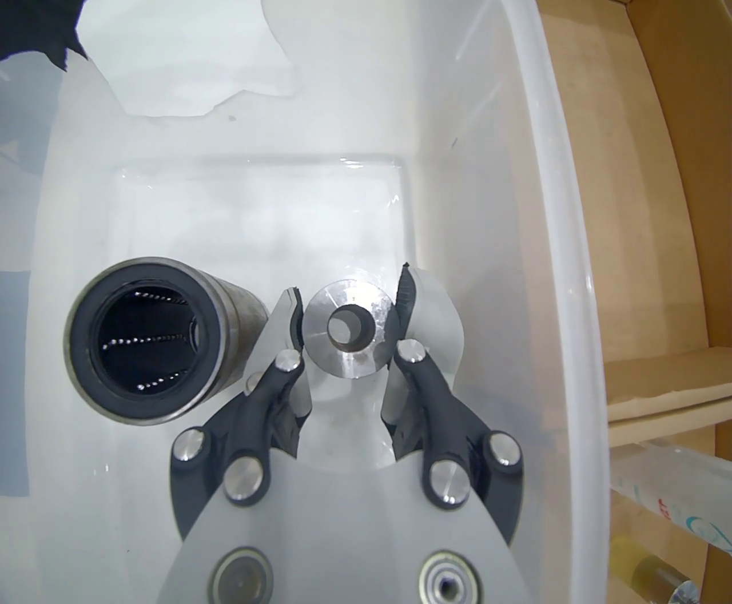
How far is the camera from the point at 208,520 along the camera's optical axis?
0.165 feet

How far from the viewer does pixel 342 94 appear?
0.172 meters

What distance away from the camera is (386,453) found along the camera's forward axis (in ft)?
0.498

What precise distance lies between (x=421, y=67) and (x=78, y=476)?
324mm

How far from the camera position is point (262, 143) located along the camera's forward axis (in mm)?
162

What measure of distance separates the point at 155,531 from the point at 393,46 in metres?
0.332

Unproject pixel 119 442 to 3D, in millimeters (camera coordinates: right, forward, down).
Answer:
(-127, 140, 82)

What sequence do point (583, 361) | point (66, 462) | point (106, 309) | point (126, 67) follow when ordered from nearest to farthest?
point (583, 361) < point (106, 309) < point (66, 462) < point (126, 67)

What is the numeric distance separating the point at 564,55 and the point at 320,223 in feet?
0.759

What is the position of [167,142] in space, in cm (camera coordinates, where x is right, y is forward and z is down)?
(-11.1, 15.7, -8.9)

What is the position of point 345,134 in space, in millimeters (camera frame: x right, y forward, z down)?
(-6, 167, -98)

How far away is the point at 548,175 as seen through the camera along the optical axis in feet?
0.220

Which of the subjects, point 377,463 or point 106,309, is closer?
point 106,309

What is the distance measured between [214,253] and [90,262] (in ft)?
0.228

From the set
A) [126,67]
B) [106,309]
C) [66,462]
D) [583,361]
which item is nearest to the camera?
[583,361]

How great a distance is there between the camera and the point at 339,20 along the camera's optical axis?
17.9cm

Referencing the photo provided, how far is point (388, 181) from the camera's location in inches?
6.56

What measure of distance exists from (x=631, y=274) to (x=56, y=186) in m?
0.366

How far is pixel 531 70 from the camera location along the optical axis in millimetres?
71

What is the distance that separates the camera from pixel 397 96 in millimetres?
174

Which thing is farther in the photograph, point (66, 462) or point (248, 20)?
point (248, 20)

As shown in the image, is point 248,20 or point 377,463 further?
point 248,20

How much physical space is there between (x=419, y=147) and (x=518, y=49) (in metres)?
0.095
